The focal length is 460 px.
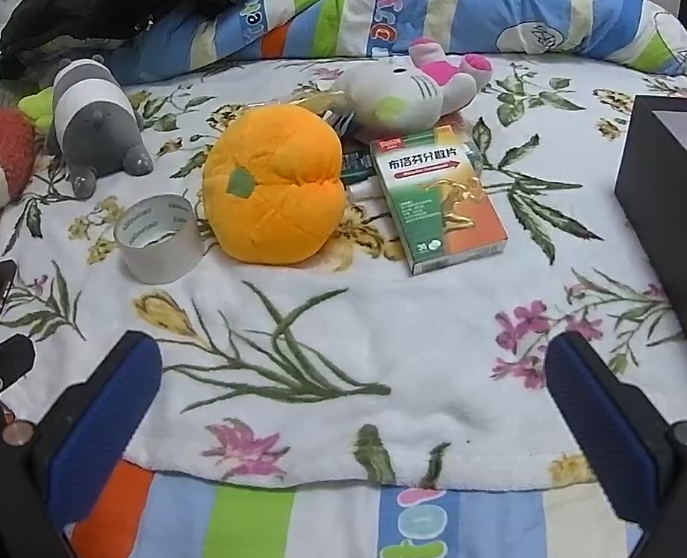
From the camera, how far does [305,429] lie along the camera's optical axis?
0.965 ft

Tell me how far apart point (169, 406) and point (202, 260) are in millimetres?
162

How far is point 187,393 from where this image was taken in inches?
12.51

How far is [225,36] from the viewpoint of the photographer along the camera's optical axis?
0.732 metres

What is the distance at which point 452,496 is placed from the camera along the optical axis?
0.260m

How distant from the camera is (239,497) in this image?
0.267 metres

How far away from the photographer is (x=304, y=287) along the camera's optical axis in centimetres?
38.7

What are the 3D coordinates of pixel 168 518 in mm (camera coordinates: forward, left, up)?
(258, 114, -162)

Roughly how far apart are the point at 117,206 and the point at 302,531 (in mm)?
422

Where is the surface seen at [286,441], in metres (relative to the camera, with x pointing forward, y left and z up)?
(0.289, 0.038, -0.109)

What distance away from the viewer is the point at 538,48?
2.193ft

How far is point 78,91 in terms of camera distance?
52.1cm

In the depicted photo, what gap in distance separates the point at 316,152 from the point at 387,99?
113 millimetres

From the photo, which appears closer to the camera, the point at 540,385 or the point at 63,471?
the point at 63,471

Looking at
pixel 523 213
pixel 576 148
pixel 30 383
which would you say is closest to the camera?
pixel 30 383

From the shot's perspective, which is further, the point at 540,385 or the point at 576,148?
the point at 576,148

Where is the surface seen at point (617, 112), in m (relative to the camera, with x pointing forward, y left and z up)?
(0.545, -0.397, 0.227)

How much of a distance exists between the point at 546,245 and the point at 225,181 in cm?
29.3

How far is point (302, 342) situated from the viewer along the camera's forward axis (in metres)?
0.350

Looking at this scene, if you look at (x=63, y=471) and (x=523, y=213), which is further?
(x=523, y=213)

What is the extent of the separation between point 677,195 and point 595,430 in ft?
1.045

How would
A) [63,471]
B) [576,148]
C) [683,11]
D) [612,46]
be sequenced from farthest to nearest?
1. [683,11]
2. [612,46]
3. [576,148]
4. [63,471]

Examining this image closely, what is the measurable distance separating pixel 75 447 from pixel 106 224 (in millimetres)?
461
